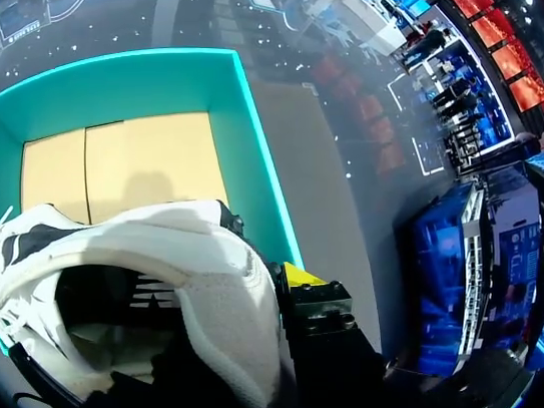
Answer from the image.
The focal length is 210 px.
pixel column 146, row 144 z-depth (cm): 26.7
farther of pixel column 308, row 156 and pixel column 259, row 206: pixel column 308, row 156
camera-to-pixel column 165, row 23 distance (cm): 38.7
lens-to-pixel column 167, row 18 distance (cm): 39.0
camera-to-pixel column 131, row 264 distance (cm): 6.6
